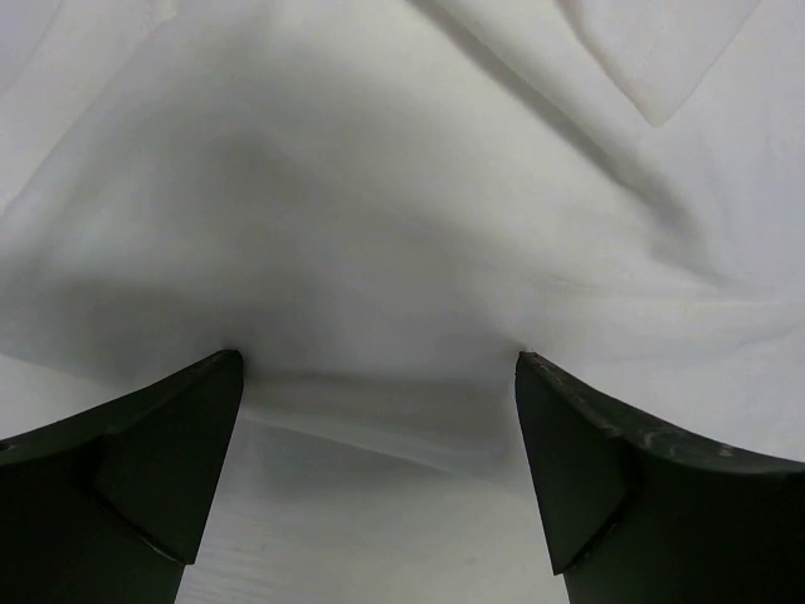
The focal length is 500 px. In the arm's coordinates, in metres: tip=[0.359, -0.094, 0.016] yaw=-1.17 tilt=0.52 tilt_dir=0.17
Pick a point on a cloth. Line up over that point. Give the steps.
Cloth: at (403, 189)
Spot straight below the gripper: (374, 356)
Offset right in the picture: about 0.008 m
Offset up in the picture: about 0.051 m
Picture right, in the arm's axes = (cos(yaw), sin(yaw)) = (cos(-1.17), sin(-1.17)) = (0.390, -0.921)
Picture up, in the arm's axes = (-sin(yaw), cos(yaw)) = (0.921, 0.390)
Move = offset right * picture right + offset up * picture up = 0.008 * (0.390, -0.921) + 0.051 * (0.921, 0.390) = (0.050, 0.013) m
New position = tip + move = (0.359, -0.094) + (0.050, 0.013) = (0.409, -0.081) m
Length of the move = sqrt(0.050^2 + 0.013^2) = 0.052 m
Lined up already (within 0.02 m)? 0.052 >= 0.02, so no
